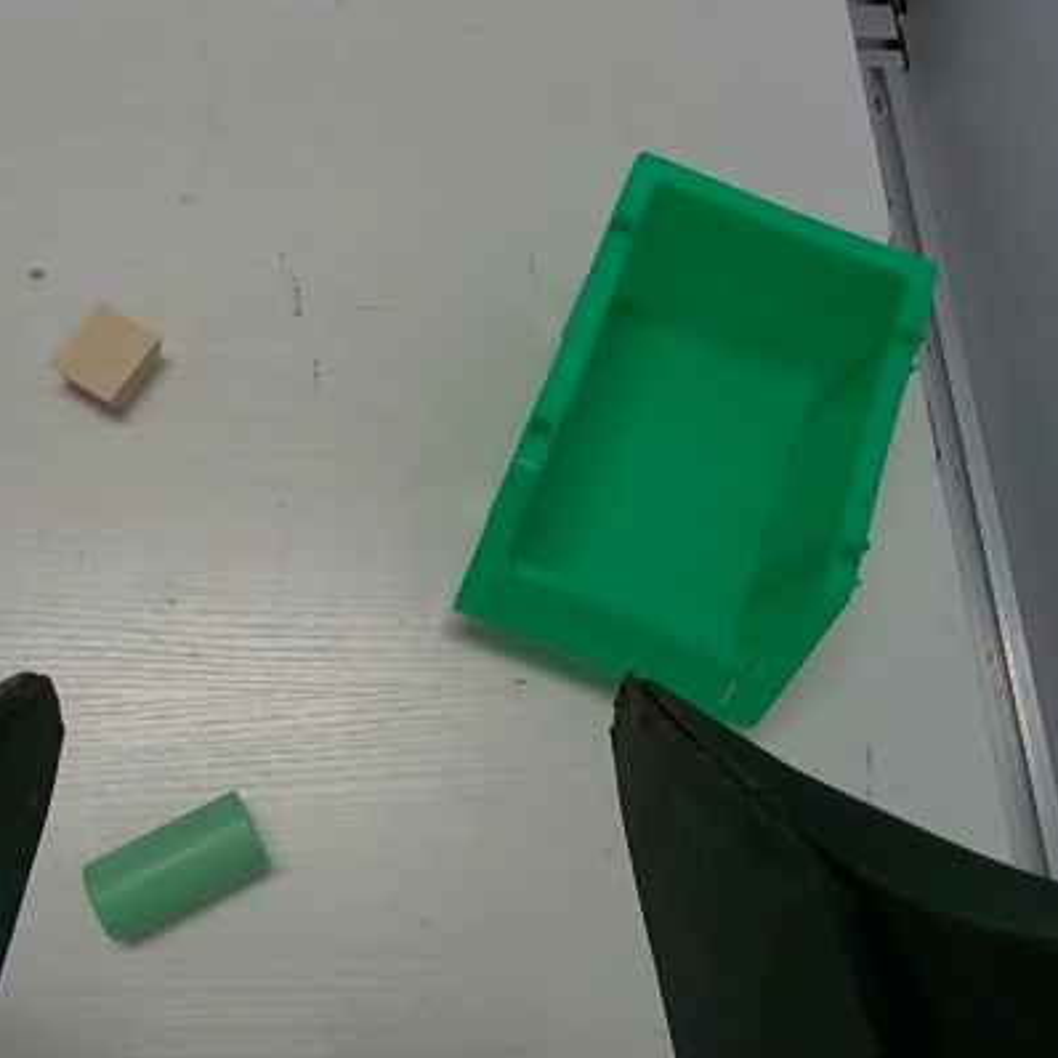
In terms of real-world dimensions, which object is larger, the glossy green plastic bin at column 676, row 532 or the mint green cylinder at column 203, row 857? Format: JSON
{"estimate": "glossy green plastic bin"}
Using the block at column 107, row 357 as the origin, is the glossy green plastic bin at column 676, row 532 up or down along the image's vertical axis? Format: JSON
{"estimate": "down"}
Find the block at column 107, row 357 in the image. Is the glossy green plastic bin at column 676, row 532 to the right or left of it? Format: JSON
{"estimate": "right"}
Is the block at column 107, row 357 under 6 cm wide? Format: JSON
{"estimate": true}
Would a person carrying the glossy green plastic bin at column 676, row 532 over to the mint green cylinder at column 203, row 857 have to move it toward the right or the left side of the photo? Format: JSON
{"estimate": "left"}
The direction from the mint green cylinder at column 203, row 857 to the glossy green plastic bin at column 676, row 532 in the image: down or up? Format: JSON
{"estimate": "up"}
